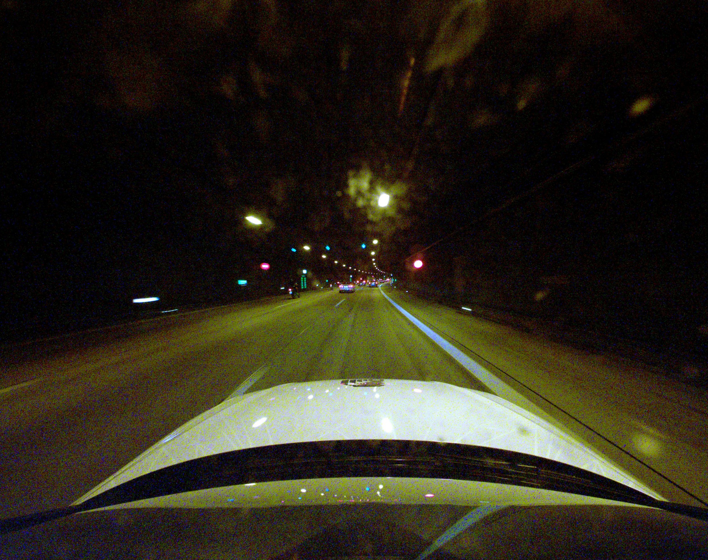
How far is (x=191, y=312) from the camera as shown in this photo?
1302cm

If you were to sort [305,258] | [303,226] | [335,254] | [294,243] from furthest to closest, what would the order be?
[305,258] > [335,254] > [294,243] > [303,226]

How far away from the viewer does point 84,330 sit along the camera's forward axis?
8.46m

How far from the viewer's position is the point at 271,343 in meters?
6.39

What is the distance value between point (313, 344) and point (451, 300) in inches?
489

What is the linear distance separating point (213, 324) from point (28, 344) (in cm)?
415

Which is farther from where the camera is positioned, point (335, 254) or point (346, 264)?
point (346, 264)

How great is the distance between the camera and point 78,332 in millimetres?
8141

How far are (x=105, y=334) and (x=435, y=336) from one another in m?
9.60

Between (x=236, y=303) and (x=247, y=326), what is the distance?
34.3 ft

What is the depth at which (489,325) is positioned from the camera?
8.67 metres

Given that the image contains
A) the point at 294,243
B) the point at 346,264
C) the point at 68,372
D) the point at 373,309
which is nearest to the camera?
the point at 68,372

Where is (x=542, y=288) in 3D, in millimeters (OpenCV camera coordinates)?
(5713, 319, 8245)

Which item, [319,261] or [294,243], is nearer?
[294,243]

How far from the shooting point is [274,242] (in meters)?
24.6

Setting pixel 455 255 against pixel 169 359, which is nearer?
pixel 169 359

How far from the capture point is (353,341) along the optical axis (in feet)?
21.3

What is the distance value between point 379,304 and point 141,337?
11.5 metres

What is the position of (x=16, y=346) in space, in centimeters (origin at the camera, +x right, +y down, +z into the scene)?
(-828, 163, 641)

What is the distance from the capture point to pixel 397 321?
9.60 meters

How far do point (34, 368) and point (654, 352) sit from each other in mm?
11132

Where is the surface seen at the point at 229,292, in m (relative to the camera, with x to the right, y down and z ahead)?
(-10.00, 1.06, 20.39)

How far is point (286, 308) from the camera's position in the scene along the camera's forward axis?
47.2 ft
